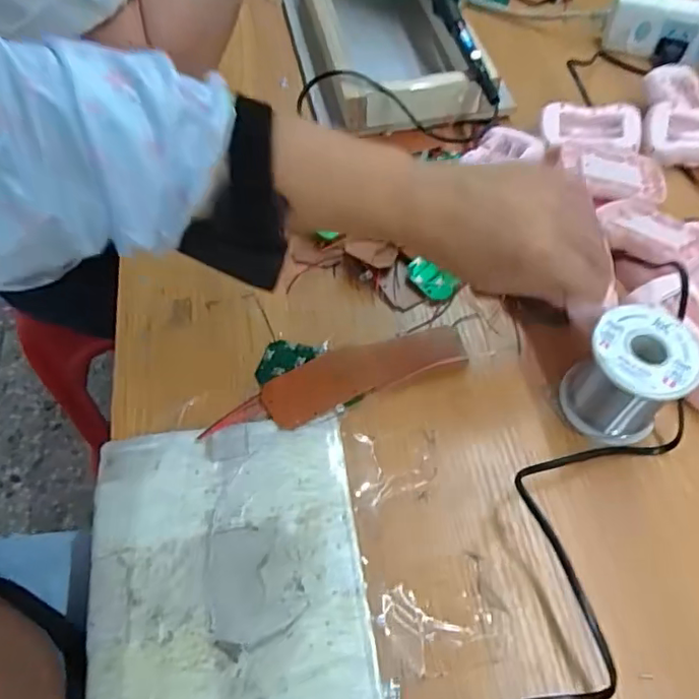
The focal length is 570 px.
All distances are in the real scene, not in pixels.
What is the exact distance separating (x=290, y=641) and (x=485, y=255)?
22.6cm

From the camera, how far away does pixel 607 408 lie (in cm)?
34.4

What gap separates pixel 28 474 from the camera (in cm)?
113.9

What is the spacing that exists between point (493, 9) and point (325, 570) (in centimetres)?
63.2

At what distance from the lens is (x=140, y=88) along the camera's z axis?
0.269 m

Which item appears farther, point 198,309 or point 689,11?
point 689,11

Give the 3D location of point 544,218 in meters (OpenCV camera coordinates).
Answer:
(0.100, -0.066, 0.293)

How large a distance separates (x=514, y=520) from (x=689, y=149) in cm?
37.2

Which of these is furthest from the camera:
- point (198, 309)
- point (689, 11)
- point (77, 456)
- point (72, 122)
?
point (77, 456)

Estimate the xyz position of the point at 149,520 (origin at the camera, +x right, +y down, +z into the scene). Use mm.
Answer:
(-111, 96, 323)

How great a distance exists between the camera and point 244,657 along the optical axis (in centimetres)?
28.2

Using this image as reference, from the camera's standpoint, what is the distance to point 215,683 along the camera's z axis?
276 mm

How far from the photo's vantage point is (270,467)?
13.39 inches

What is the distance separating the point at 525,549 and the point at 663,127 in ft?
1.267

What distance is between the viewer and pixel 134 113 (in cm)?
26.8

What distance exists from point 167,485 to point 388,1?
56.0cm

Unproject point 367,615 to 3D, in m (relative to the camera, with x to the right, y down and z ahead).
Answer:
(0.010, 0.139, 0.292)

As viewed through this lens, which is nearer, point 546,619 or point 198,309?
point 546,619

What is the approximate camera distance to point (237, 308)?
416 mm

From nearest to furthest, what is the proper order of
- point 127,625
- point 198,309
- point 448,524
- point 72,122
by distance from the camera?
point 72,122, point 127,625, point 448,524, point 198,309

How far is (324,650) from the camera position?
28.3 cm

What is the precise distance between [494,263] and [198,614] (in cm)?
24.3

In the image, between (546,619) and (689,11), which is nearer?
(546,619)
